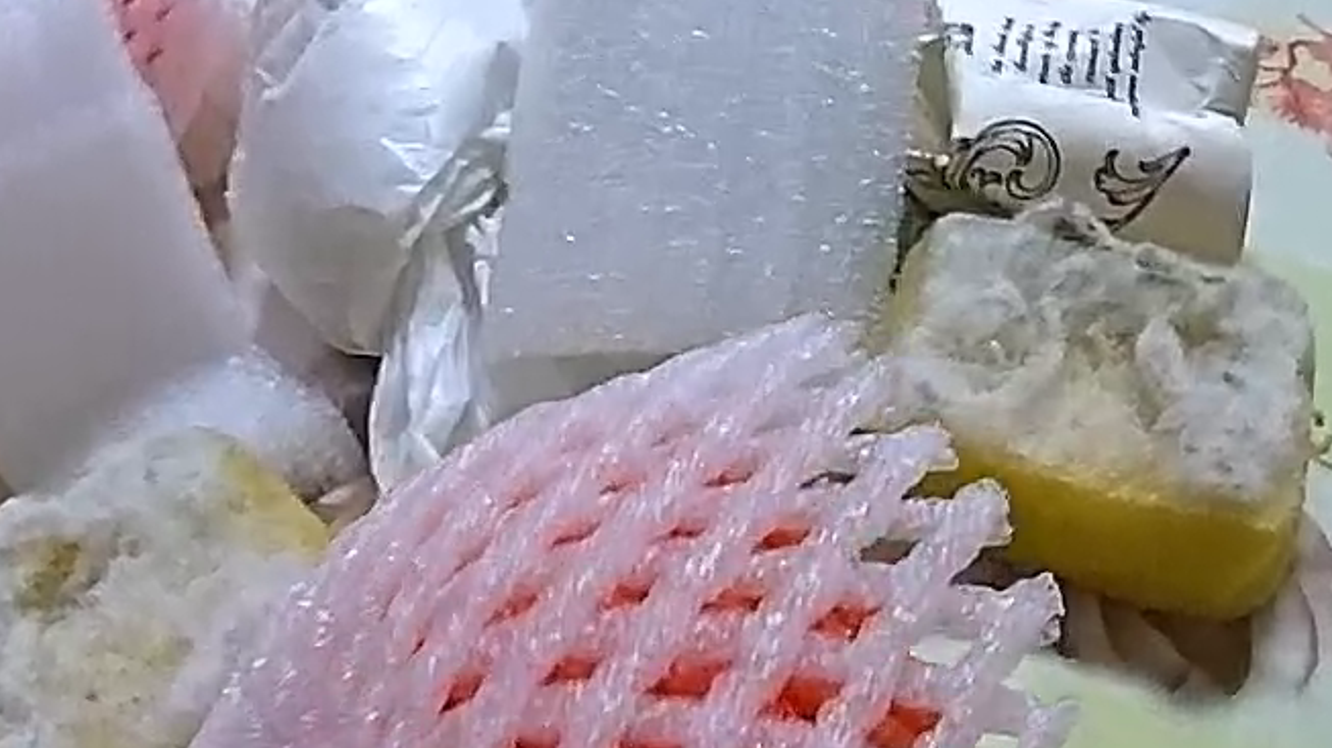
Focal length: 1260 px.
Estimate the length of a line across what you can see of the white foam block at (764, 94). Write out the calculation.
Physical size ≈ 5.6 cm
Edges: (522, 66), (909, 111)
Size in pixels = √((909 - 522)² + (111 - 66)²) = 390 px
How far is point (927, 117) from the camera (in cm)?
18.9
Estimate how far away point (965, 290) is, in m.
0.172
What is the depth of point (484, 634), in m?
0.104
